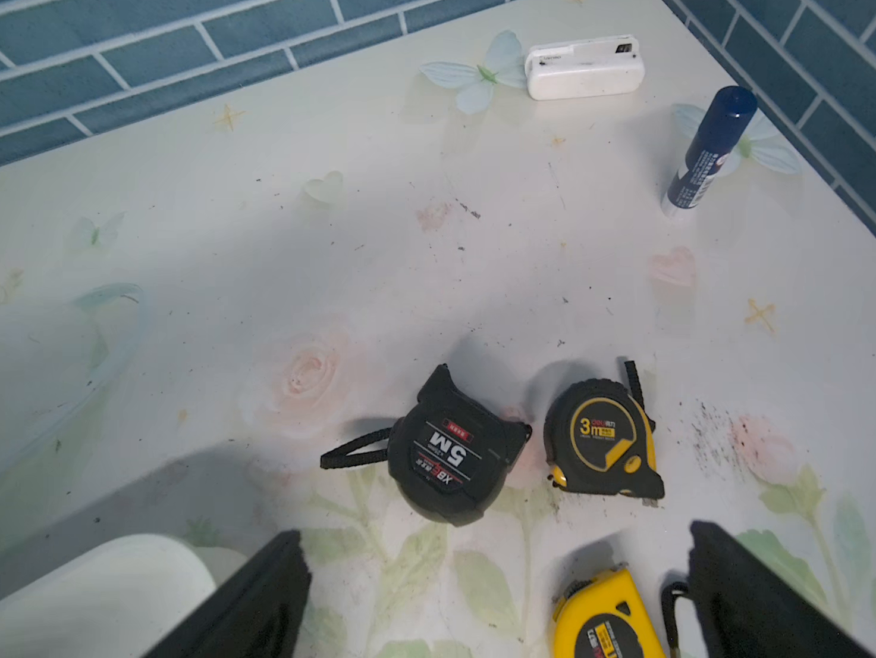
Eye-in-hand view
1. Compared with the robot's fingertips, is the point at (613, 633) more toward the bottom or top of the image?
The point at (613, 633) is closer to the bottom edge than the robot's fingertips.
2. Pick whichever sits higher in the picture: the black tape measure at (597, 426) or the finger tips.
In the picture, the black tape measure at (597, 426) appears higher than the finger tips.
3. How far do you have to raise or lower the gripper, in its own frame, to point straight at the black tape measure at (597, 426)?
Go 7.1 centimeters down.
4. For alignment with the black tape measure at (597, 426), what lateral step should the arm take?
Estimate: 6.3 centimeters right.
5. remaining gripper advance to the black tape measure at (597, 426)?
12.0 centimeters forward.
